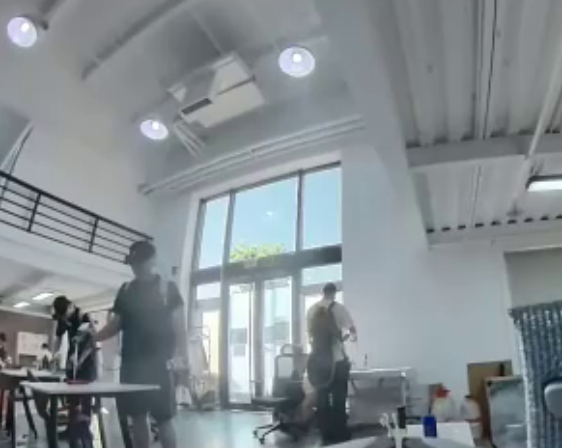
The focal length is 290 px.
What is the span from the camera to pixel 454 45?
1447 mm

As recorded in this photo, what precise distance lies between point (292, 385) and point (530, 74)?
3.814m

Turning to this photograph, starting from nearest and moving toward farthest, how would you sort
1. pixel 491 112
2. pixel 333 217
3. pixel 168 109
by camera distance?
pixel 491 112
pixel 333 217
pixel 168 109

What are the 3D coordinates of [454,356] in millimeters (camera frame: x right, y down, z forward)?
(2038, 1589, 2827)

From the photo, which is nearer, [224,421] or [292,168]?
[224,421]

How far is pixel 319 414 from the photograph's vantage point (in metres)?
2.793

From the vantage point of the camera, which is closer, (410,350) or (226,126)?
(410,350)

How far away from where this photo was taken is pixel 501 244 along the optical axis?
3.070 m

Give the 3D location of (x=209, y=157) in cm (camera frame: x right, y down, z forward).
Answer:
(-135.4, -125.0, 584.2)

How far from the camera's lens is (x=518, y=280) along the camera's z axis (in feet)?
9.222

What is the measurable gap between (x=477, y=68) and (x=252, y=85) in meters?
3.990

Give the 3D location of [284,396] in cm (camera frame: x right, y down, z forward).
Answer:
(-6.3, 197.3, 308.0)

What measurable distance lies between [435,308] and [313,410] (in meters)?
1.989

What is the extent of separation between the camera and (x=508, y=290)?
2821 mm

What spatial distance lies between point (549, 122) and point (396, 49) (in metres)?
1.379

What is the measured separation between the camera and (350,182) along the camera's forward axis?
14.814 feet

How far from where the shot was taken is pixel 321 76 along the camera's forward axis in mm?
4743

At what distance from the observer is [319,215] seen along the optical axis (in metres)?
4.988

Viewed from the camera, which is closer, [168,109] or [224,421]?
[224,421]

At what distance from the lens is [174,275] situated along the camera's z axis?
18.871 feet

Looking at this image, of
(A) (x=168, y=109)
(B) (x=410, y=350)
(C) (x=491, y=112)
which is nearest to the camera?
(C) (x=491, y=112)

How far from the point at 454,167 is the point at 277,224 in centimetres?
358.6

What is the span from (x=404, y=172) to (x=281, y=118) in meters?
3.424
